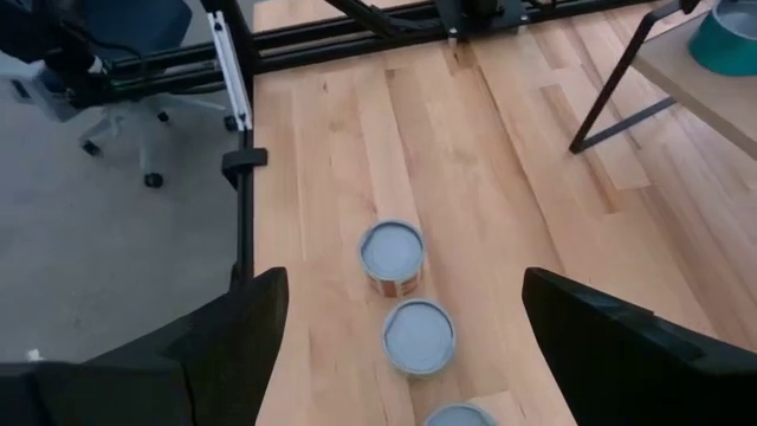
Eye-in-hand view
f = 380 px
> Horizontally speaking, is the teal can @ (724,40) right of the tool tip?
yes
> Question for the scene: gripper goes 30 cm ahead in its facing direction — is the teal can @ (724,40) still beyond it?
no
